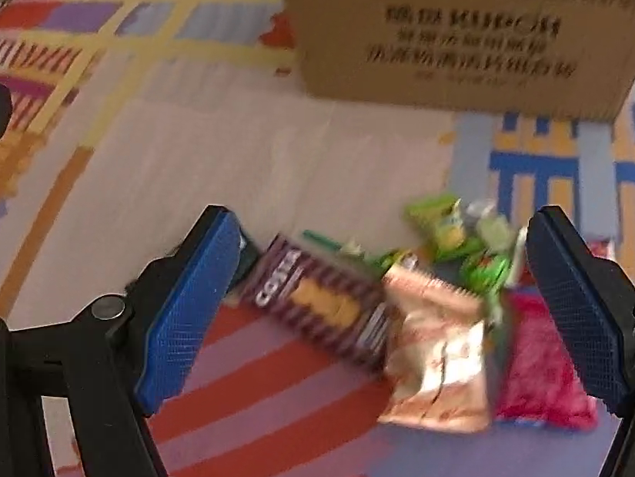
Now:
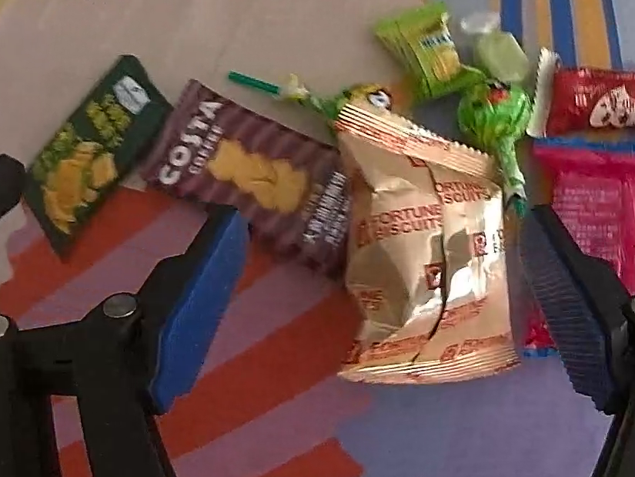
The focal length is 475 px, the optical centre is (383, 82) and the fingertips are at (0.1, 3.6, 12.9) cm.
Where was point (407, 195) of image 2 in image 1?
[424, 320]
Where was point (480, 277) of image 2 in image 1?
[467, 371]
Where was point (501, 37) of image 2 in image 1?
[494, 218]
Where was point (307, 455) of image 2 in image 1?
out of view
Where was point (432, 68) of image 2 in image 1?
[446, 239]
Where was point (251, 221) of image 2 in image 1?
[321, 333]
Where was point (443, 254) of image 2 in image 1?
[444, 355]
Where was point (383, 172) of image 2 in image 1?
[411, 305]
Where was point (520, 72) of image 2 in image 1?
[505, 244]
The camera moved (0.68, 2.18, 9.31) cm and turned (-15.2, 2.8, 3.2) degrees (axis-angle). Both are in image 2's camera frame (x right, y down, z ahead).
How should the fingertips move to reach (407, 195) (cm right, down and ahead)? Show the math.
Match in image 1: (424, 320)
Lens distortion: too large to triangulate
Estimated depth ≈ 12.5 cm
Right of the camera = (x - centre x) · depth / focal length = (407 - 383) · 12.5 / 475 = 0.6 cm
Down from the camera = (y - centre y) · depth / focal length = (195 - 82) · 12.5 / 475 = 3.0 cm
Offset = (right, down, depth) - fingertips = (0.6, 3.0, 12.5) - (0.1, 3.6, 12.9) = (0.5, -0.6, -0.4) cm
If I closed now, would that point be between the fingertips? yes
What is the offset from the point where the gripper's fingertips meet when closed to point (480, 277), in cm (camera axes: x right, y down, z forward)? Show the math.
Match in image 1: (467, 371)
Lens distortion: too large to triangulate
Estimated depth ≈ 12.2 cm
Right of the camera ≈ 2.7 cm
Down from the camera ≈ 5.4 cm
Offset = (right, down, depth) - fingertips = (2.7, 5.4, 12.2) - (0.1, 3.6, 12.9) = (2.6, 1.8, -0.7) cm
If I closed now, would that point be between the fingertips? maybe
